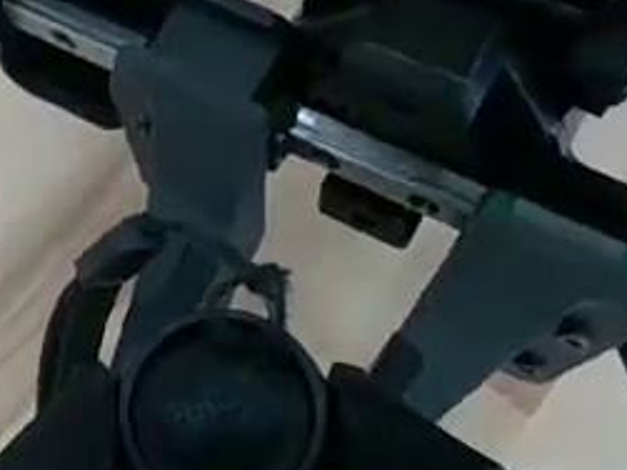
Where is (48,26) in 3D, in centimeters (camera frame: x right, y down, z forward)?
(-5.0, -4.0, 15.0)

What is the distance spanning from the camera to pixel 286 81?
0.144m

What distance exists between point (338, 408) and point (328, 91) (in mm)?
64

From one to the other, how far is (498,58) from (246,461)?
2.88 inches

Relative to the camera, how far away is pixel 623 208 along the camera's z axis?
0.135 meters

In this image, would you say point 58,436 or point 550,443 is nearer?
point 58,436

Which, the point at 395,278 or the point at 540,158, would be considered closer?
the point at 540,158

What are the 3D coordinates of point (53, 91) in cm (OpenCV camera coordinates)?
(-5.8, -3.2, 17.6)

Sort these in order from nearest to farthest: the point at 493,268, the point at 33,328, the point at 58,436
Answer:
the point at 58,436
the point at 493,268
the point at 33,328

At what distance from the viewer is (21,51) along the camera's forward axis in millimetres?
166

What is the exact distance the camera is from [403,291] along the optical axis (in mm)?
227

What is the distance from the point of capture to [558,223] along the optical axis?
0.427 ft

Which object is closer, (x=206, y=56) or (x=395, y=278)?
(x=206, y=56)

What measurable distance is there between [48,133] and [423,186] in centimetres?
13.7

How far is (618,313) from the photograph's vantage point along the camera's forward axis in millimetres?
130

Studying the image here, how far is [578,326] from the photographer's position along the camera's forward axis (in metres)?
0.136

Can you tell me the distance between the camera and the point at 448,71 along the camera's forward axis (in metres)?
0.125

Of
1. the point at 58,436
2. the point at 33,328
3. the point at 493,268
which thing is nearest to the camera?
the point at 58,436

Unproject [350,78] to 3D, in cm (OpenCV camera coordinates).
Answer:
(0.5, -2.5, 13.6)

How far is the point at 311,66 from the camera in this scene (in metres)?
0.145

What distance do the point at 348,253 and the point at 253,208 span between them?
0.085 metres
